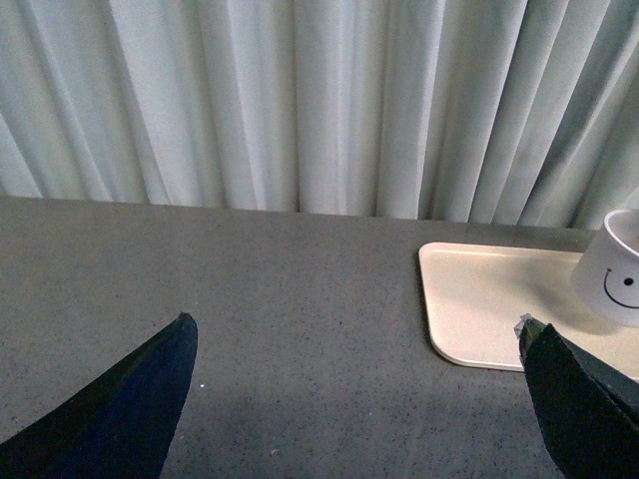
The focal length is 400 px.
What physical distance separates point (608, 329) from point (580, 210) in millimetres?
287

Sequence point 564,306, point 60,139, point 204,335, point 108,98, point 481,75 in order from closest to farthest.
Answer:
point 204,335
point 564,306
point 481,75
point 108,98
point 60,139

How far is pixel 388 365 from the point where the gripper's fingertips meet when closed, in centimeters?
31.6

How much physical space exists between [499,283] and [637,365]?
162mm

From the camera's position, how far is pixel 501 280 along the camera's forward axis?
20.57 inches

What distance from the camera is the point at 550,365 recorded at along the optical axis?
86 mm

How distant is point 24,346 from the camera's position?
1.359ft

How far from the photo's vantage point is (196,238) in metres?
0.62

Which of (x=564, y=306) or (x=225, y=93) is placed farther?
(x=225, y=93)

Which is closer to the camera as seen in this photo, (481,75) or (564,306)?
(564,306)

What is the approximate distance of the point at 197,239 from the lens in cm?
61.3

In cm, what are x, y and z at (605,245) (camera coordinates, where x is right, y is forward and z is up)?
(28.1, 38.7, -0.1)

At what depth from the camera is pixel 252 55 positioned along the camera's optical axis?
0.56 metres

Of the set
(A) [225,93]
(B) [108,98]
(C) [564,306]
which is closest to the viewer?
(C) [564,306]

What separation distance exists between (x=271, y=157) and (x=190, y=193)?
0.548ft

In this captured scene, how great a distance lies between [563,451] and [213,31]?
58.9 cm

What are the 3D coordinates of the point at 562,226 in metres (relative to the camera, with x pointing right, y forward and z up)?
(0.421, 0.684, 0.034)

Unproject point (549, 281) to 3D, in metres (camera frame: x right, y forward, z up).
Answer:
(0.304, 0.521, -0.048)

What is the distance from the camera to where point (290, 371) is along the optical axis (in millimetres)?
388

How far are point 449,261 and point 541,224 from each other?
0.766 ft

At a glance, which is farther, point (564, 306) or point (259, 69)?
point (259, 69)

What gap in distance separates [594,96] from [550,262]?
0.23 metres

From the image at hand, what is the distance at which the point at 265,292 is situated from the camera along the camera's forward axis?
496mm

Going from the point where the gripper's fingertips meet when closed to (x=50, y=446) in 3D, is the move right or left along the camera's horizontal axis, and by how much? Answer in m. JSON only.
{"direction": "left", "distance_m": 0.050}

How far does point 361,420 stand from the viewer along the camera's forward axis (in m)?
0.34

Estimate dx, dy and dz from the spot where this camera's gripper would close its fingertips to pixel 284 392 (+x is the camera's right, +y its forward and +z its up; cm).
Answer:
(-4.1, 26.4, -11.4)

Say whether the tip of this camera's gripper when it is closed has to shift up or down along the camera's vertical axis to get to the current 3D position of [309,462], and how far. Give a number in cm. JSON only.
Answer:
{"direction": "down", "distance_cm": 14.9}
